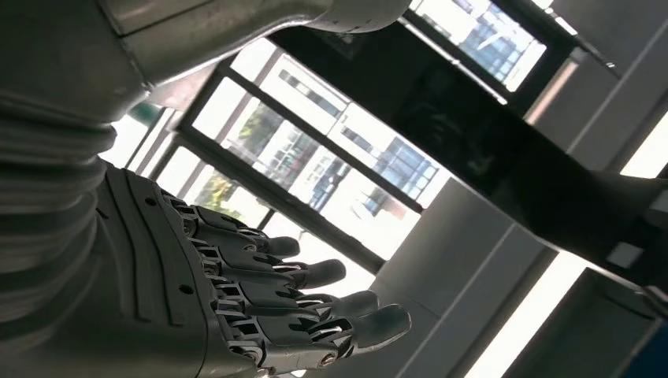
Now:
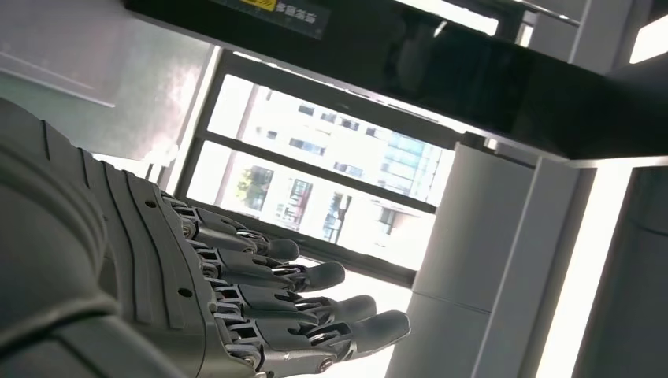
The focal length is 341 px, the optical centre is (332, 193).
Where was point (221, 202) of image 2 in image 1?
[223, 140]
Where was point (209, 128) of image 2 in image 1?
[231, 66]
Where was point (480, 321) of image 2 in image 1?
[427, 322]
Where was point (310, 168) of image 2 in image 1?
[317, 134]
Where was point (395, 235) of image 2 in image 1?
[379, 219]
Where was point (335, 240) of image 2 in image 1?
[321, 205]
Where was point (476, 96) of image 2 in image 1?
[473, 155]
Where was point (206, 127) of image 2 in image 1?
[229, 65]
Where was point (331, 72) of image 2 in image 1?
[352, 93]
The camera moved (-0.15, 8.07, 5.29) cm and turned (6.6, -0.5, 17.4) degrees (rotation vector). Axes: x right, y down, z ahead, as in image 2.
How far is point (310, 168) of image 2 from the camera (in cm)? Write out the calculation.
Match in image 1: (317, 134)
Lens distortion: small
With the camera's turn undone = (317, 134) rotated by (-6.6, 0.5, -17.4) degrees = (309, 180)
Parallax in y = 180 - 168 = 12 px
Pixels from centre = 180 - 193 = -13 px
Depth = (focal length * move down - pixels from centre * move ahead) / parallax = (341 * 8.07 - (-13) * 5.29) / 12 = (2751.87 - (-68.77)) / 12 = 2820.64 / 12 = 235.1 cm
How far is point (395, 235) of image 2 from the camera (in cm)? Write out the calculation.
Match in image 1: (379, 219)
Lens distortion: small
With the camera's turn undone = (379, 219) rotated by (-6.6, 0.5, -17.4) degrees = (394, 242)
Parallax in y = 242 - 235 = 7 px, too small to triangulate
Estimated depth ≈ 230.1 cm
